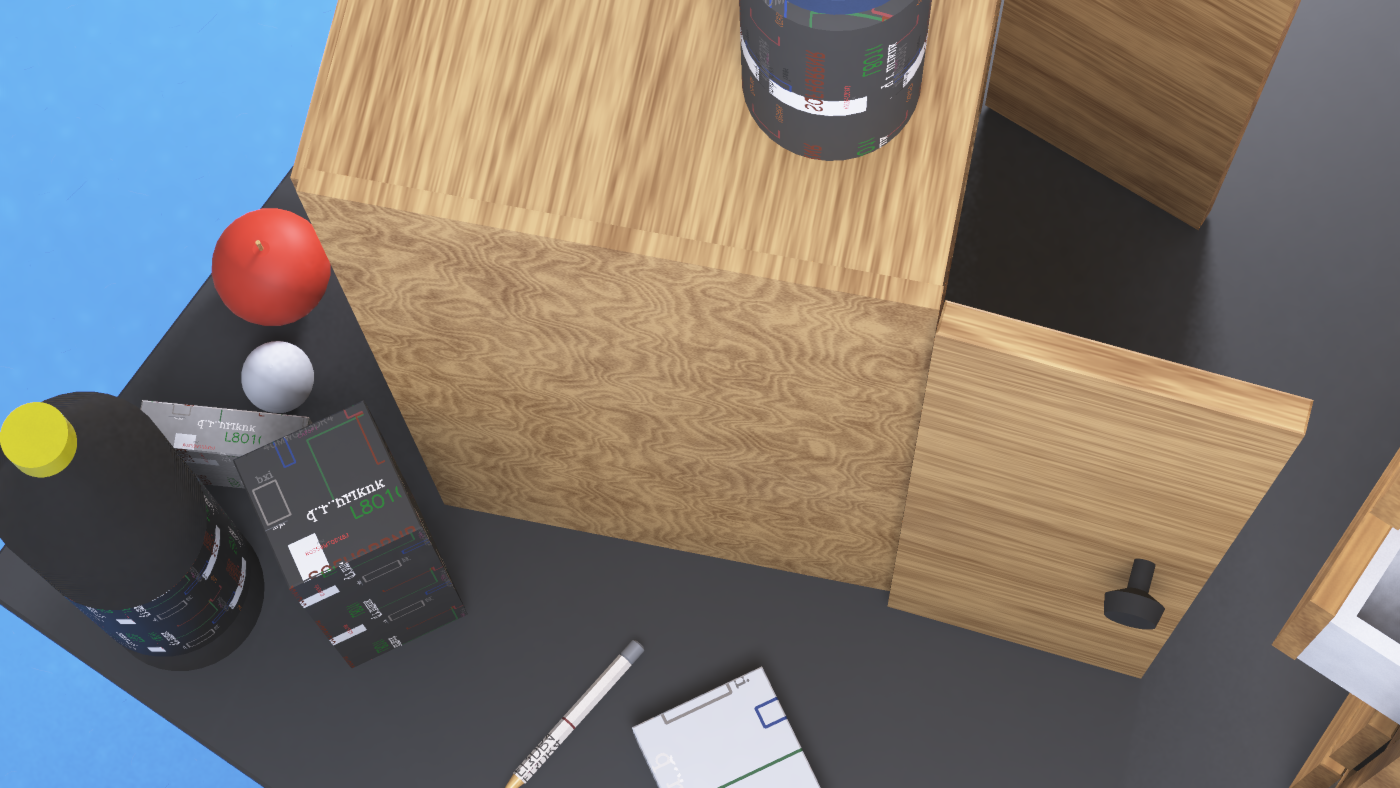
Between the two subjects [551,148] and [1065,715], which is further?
[1065,715]

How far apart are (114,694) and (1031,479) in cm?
133.7

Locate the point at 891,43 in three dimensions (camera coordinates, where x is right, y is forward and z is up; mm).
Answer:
(66, 931, 121)

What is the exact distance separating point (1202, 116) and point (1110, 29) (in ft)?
0.23

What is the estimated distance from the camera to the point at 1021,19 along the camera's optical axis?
141.5 cm

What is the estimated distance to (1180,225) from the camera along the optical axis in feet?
4.98

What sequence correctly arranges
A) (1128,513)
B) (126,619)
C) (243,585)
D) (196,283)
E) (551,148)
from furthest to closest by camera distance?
(196,283), (243,585), (126,619), (1128,513), (551,148)

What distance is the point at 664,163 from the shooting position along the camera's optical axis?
102.8 cm

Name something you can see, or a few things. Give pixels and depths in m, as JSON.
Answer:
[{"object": "ball", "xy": [277, 377], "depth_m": 1.467}, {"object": "bottle", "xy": [126, 530], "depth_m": 1.231}]

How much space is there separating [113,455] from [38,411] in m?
0.05

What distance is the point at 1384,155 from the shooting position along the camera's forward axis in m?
1.53

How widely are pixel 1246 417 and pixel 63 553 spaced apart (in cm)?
55.0

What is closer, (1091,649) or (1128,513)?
(1128,513)

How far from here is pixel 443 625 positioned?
4.796 feet

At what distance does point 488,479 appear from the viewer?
1.41 metres

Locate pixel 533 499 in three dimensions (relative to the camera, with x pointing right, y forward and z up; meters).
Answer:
(-0.088, 1.429, -0.056)

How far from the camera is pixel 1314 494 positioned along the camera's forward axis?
1.47 meters

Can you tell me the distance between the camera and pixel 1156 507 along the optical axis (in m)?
1.13
